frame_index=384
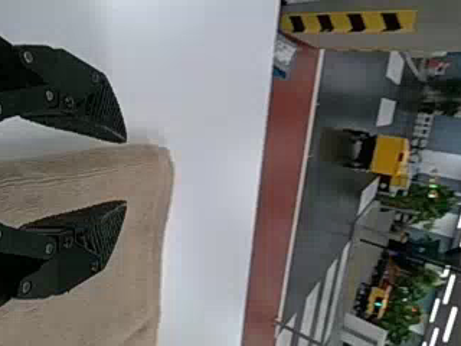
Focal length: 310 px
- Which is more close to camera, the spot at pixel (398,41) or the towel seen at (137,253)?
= towel seen at (137,253)
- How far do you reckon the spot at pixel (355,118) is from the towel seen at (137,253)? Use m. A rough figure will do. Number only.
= 4.7
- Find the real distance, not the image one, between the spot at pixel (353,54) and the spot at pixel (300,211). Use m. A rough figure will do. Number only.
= 2.0
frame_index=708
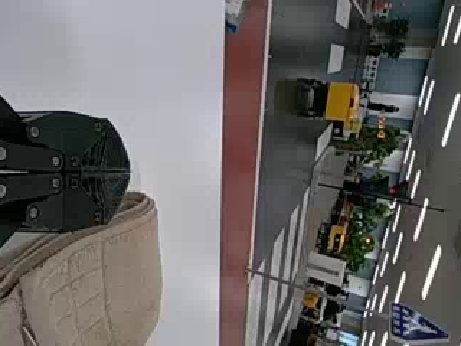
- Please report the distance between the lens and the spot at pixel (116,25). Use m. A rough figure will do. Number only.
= 0.3
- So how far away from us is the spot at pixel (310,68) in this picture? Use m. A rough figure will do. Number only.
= 4.8
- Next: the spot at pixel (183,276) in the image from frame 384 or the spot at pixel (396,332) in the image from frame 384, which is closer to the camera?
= spot at pixel (183,276) in the image from frame 384
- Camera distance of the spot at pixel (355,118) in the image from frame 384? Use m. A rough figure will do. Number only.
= 4.5
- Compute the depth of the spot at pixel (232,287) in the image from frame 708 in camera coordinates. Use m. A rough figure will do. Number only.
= 3.4
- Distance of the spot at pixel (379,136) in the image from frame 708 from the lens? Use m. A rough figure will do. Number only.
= 8.5
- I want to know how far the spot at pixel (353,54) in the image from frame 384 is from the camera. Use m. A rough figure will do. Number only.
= 3.7
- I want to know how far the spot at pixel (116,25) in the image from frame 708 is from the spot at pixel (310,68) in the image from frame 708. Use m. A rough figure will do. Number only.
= 4.9
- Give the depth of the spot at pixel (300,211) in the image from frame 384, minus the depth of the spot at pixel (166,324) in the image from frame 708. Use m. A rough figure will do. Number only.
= 2.9
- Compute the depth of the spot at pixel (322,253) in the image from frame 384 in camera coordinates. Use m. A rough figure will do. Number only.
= 4.5
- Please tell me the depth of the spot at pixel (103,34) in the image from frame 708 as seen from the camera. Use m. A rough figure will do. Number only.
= 0.3
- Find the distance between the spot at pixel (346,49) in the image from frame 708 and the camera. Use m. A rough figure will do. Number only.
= 7.9
